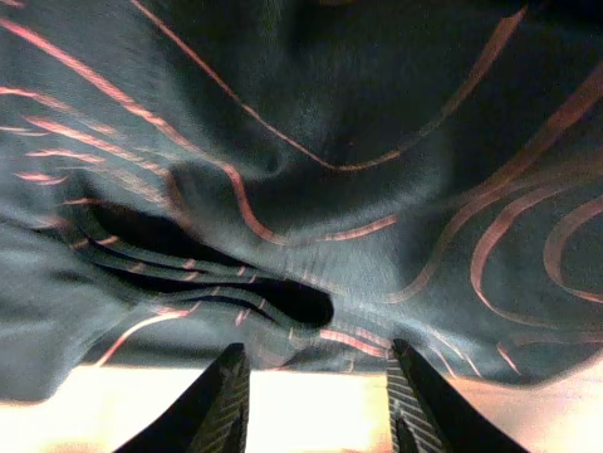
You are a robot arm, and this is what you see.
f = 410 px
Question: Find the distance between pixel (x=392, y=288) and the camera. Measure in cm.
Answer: ~15.3 cm

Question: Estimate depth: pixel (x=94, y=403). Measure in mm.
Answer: ~220 mm

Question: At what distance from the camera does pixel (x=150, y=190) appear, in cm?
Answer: ~11.9 cm

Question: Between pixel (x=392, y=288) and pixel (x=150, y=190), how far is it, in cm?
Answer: ~9.1 cm

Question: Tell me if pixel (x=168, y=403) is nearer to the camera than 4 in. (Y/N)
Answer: N

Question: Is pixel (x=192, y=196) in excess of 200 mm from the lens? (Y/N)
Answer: N

